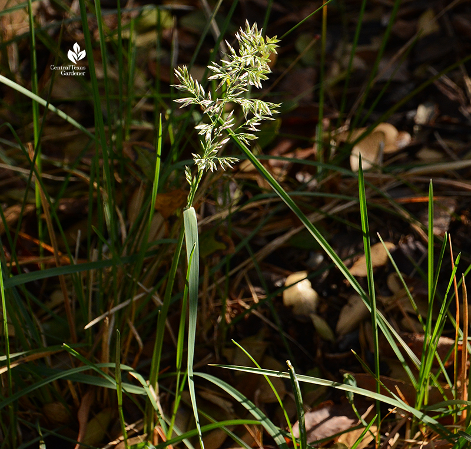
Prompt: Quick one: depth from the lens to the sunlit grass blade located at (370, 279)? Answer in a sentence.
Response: The distance from the camera to the sunlit grass blade located at (370, 279) is 12.0 inches.

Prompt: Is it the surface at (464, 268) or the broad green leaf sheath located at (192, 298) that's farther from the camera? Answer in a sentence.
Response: Between the surface at (464, 268) and the broad green leaf sheath located at (192, 298), the object deeper in the scene is the surface at (464, 268).

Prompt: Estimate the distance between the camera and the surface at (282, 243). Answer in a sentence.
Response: The surface at (282, 243) appears at a camera distance of 18.0 inches.

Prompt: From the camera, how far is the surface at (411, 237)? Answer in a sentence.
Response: The surface at (411, 237) sits 18.0 inches from the camera.

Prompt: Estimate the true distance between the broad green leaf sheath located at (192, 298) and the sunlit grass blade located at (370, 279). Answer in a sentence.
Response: The Euclidean distance from the broad green leaf sheath located at (192, 298) to the sunlit grass blade located at (370, 279) measures 3.3 inches.

